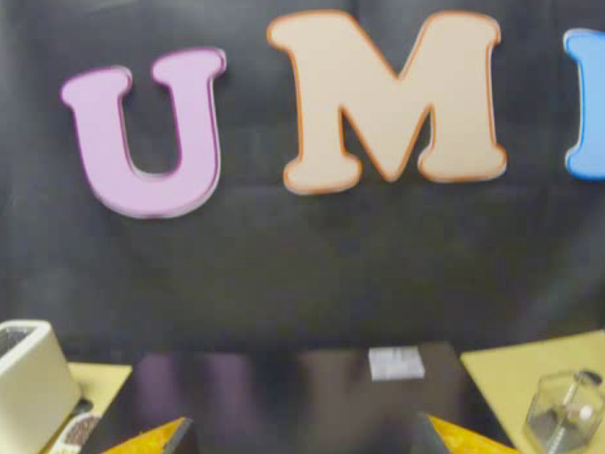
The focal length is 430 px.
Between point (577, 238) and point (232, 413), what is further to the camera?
point (577, 238)

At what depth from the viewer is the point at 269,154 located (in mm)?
621

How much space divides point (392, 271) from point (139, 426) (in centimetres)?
47.3

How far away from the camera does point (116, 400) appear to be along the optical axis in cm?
31.3

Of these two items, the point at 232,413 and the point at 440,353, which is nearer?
the point at 232,413

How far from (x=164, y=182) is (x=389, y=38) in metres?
0.43

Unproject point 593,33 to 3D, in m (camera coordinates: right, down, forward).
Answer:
(0.497, -0.403, 0.535)

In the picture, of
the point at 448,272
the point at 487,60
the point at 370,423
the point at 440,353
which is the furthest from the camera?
the point at 448,272

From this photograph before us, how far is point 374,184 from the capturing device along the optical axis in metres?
0.62

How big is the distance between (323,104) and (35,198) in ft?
1.74

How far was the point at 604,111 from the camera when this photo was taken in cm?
57.0

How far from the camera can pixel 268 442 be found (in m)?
0.26

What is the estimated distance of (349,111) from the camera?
1.939 feet

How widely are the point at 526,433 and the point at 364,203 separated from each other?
446mm

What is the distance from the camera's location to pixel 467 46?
55.8cm

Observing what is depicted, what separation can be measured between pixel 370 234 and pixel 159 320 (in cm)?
39.9

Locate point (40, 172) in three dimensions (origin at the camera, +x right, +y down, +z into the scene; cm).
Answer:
(-46.3, -12.2, 65.2)

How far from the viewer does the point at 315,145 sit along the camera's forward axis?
0.61 meters

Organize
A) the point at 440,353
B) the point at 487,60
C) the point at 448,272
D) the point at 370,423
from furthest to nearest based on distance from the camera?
1. the point at 448,272
2. the point at 487,60
3. the point at 440,353
4. the point at 370,423

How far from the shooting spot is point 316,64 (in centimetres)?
57.5

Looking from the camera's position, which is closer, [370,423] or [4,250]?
[370,423]

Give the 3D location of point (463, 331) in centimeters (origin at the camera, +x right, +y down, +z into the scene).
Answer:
(28.0, 20.2, 67.9)

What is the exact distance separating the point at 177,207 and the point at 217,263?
0.396 feet
